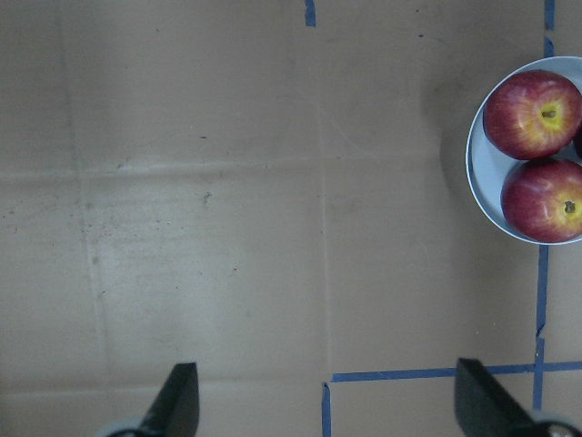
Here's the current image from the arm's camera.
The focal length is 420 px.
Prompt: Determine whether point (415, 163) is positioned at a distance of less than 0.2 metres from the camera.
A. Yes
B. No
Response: B. No

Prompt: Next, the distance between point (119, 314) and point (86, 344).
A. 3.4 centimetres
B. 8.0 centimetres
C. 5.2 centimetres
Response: C. 5.2 centimetres

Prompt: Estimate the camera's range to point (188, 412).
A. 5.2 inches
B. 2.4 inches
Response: A. 5.2 inches

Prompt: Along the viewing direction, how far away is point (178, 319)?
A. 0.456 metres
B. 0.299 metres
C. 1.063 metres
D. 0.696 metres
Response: A. 0.456 metres

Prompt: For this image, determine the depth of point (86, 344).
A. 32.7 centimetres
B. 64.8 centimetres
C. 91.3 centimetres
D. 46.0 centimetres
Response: D. 46.0 centimetres

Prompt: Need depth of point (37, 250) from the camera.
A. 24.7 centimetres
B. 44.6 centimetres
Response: B. 44.6 centimetres

